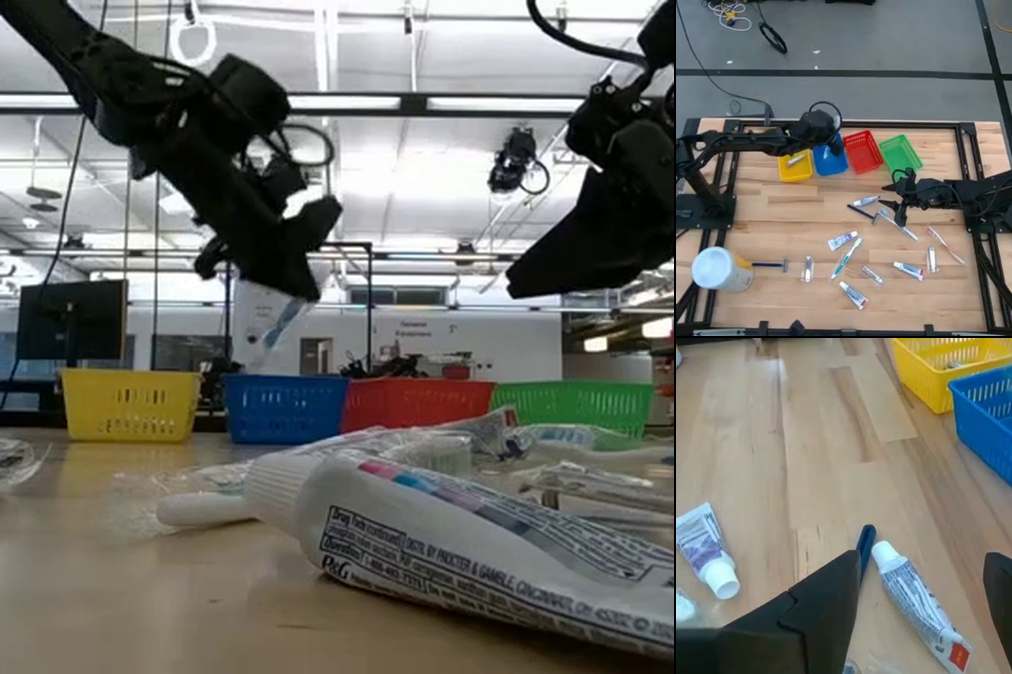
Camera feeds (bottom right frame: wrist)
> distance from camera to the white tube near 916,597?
around 0.20 meters
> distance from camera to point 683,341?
around 0.54 meters
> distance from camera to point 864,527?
around 0.26 meters
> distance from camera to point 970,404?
around 0.27 meters
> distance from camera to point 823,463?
around 0.32 meters
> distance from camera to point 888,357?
around 0.46 meters
